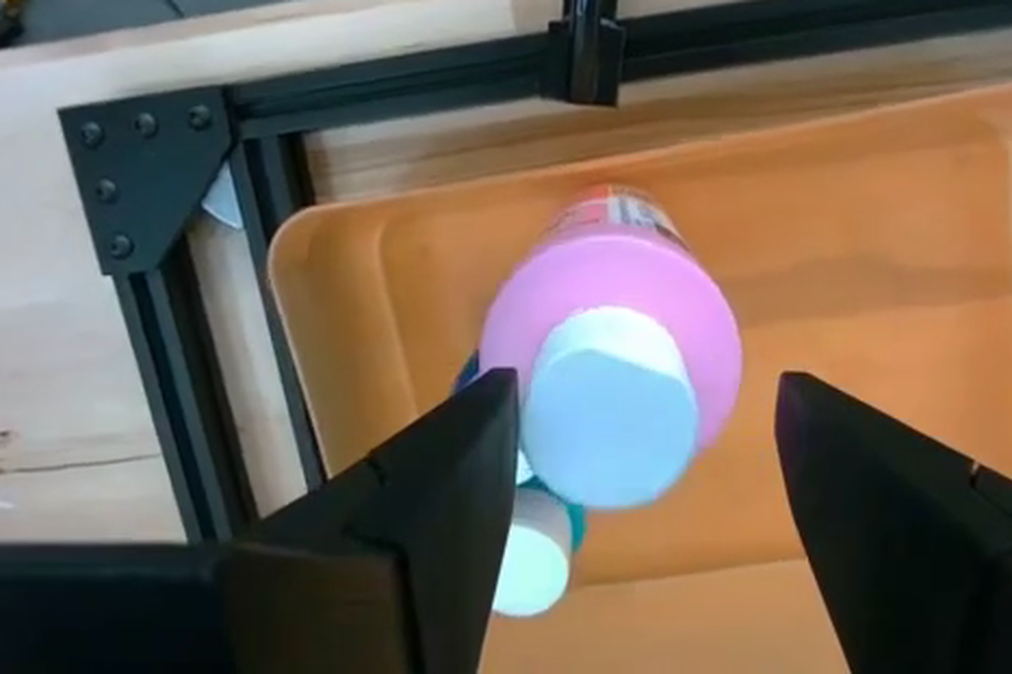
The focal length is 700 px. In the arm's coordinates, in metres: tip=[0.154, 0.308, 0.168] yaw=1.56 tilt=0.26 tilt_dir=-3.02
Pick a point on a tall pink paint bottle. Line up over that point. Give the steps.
Tall pink paint bottle: at (610, 317)
Spot straight below the gripper: (652, 416)
Gap right in the picture ≈ -0.007 m
Gap up in the picture ≈ 0.015 m
Picture right, in the arm's axes = (cos(yaw), sin(yaw)) = (cos(1.56), sin(1.56)) = (0.011, 1.000)
Picture up, in the arm's axes = (-sin(yaw), cos(yaw)) = (-1.000, 0.011)
Move = gap right × picture right + gap up × picture up = -0.007 × (0.011, 1.000) + 0.015 × (-1.000, 0.011) = (-0.015, -0.007) m
New position = tip + move = (0.154, 0.308) + (-0.015, -0.007) = (0.139, 0.301) m
Distance to move = √((-0.015)² + (-0.007)²) = 0.017 m
Lined up already (within 0.02 m)? 0.017 < 0.02, so yes
